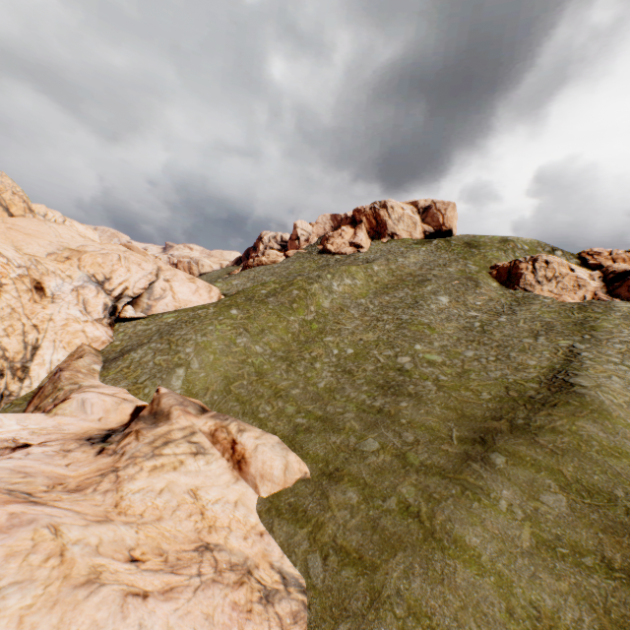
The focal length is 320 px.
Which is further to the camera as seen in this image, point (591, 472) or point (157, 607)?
point (591, 472)

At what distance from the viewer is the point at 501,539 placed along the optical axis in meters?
12.2

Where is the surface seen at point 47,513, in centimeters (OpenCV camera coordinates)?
(-737, 547, 869)

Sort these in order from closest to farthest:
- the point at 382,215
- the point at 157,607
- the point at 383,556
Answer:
the point at 157,607 < the point at 383,556 < the point at 382,215

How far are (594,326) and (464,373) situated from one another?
696 inches

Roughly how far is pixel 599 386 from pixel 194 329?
33368mm

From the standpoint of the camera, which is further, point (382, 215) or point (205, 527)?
point (382, 215)

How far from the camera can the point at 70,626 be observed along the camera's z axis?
20.2 feet

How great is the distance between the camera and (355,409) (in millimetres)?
23109

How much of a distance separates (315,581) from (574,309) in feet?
138

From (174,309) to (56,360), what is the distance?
50.5 ft

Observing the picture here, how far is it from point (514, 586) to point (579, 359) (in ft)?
72.6

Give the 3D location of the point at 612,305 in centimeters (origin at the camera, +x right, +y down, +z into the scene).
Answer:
(3601, -113, 3809)

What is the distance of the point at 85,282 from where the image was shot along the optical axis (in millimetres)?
33719

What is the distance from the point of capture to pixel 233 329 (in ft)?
111

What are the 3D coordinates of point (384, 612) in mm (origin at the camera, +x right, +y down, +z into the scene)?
(2191, 9401, 9945)

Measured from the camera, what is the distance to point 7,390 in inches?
964

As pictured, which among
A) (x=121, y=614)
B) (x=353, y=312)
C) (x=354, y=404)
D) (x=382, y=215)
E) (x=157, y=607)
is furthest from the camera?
(x=382, y=215)

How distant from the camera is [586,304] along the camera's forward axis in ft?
129

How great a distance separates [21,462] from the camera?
13055 mm

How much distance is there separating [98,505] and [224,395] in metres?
14.4

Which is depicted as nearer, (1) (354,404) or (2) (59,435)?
(2) (59,435)

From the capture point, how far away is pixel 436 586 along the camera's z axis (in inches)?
419
